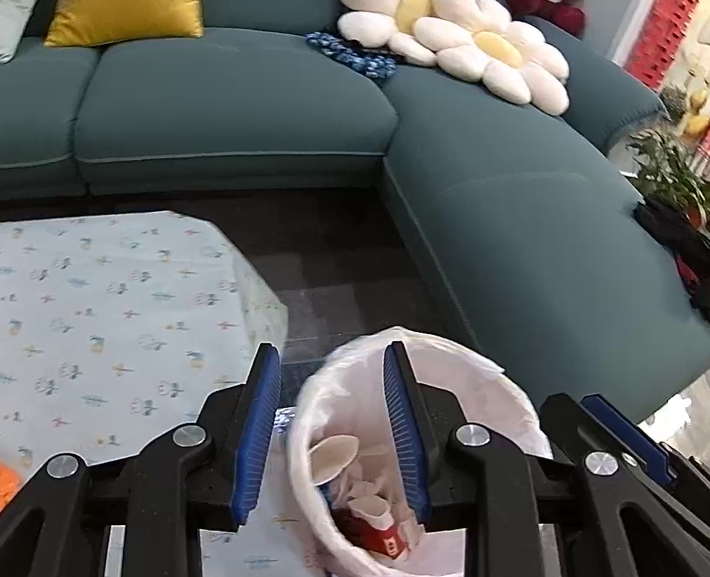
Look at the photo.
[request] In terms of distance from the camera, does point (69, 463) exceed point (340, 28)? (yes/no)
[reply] no
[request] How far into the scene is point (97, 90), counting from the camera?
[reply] 699mm
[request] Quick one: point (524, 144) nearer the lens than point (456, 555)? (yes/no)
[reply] no
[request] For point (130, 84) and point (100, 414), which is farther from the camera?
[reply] point (130, 84)
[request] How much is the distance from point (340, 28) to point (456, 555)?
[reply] 1283mm
